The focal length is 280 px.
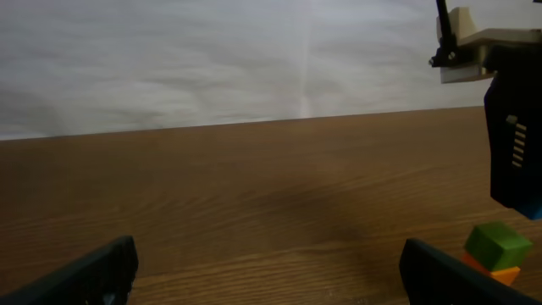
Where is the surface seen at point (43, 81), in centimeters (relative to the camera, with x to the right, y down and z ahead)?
(-42.7, -13.8, 52.5)

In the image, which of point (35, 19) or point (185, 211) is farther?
point (35, 19)

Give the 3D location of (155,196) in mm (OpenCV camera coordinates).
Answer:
(-161, 64, 403)

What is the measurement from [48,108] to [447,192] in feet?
2.454

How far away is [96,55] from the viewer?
52.4 centimetres

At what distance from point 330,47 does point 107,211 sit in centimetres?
54.4

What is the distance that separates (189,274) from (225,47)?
448 millimetres

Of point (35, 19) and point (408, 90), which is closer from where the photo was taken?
point (35, 19)

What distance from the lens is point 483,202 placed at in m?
0.404

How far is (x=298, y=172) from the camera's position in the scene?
1.537 feet

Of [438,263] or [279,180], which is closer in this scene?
[438,263]

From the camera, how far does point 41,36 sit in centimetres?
49.1

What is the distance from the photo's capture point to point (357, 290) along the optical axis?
277 mm

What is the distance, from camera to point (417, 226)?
0.357 m

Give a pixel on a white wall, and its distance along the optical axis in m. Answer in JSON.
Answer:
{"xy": [212, 58], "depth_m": 0.576}

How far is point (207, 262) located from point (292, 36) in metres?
0.485

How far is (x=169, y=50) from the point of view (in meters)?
0.550

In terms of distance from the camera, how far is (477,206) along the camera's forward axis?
0.396m
